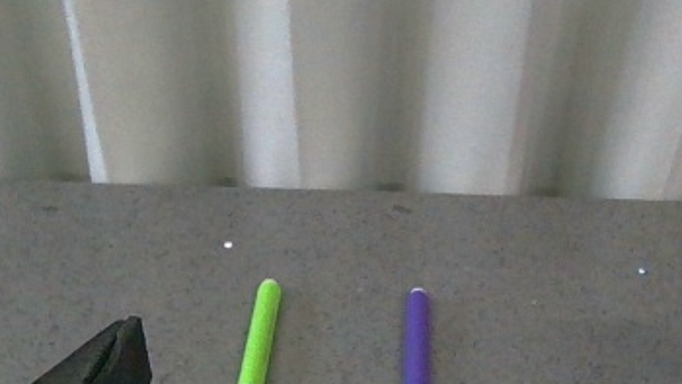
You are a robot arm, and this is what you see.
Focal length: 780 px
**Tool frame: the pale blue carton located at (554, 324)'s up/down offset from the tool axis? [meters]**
The camera can't see the pale blue carton from here.

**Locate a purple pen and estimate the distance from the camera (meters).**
(417, 367), 0.474m

